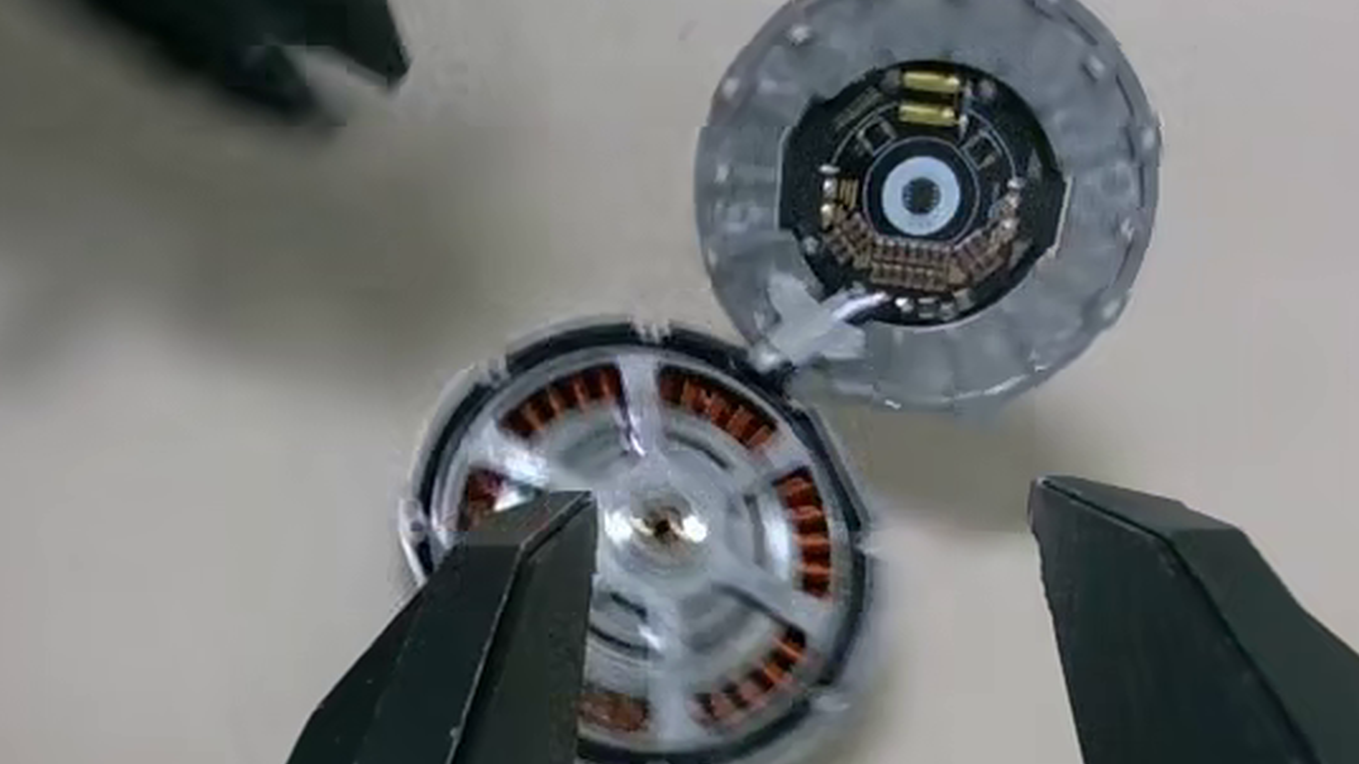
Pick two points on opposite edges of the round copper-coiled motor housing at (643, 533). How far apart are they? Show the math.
Real size ≈ 9.8 cm
Endpoints: (498, 359), (816, 739)
Size in the image = √((816 − 498)² + (739 − 359)²) = 496 px
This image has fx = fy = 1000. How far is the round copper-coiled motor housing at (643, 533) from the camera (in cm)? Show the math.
Depth = focal length × real size ÷ size in the image = 1000 × 9.8 ÷ 496 = 19.8 cm
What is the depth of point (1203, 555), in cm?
7.7
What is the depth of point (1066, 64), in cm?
18.1
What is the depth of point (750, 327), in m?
0.20
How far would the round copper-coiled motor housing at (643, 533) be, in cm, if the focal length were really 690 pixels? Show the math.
Depth = focal length × real size ÷ size in the image = 690 × 9.8 ÷ 496 = 13.6 cm
